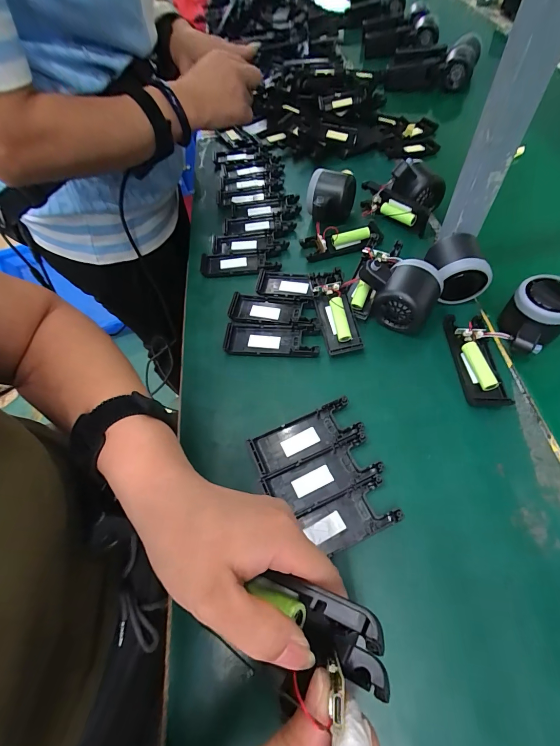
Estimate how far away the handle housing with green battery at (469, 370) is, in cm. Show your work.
Opposite edges: (452, 314), (488, 406)
True size ~ 9.9 cm
Size in pixels = sqrt((488 - 452)**2 + (406 - 314)**2) = 99 px
Focal length ~ 330 px
Depth = focal length * true size / size in pixels = 330 * 9.9 / 99 = 33.0 cm
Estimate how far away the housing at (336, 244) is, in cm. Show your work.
Opposite edges: (302, 249), (380, 230)
True size ~ 10.3 cm
Size in pixels = sqrt((380 - 302)**2 + (249 - 230)**2) = 80 px
Depth = focal length * true size / size in pixels = 330 * 10.3 / 80 = 42.5 cm
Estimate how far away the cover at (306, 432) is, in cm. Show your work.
Opposite edges: (259, 472), (360, 423)
True size ~ 10.5 cm
Size in pixels = sqrt((360 - 259)**2 + (472 - 423)**2) = 112 px
Depth = focal length * true size / size in pixels = 330 * 10.5 / 112 = 30.9 cm
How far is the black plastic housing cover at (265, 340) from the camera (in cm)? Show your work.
Opposite edges: (224, 338), (319, 348)
True size ~ 10.6 cm
Size in pixels = sqrt((319 - 224)**2 + (348 - 338)**2) = 96 px
Depth = focal length * true size / size in pixels = 330 * 10.6 / 96 = 36.4 cm
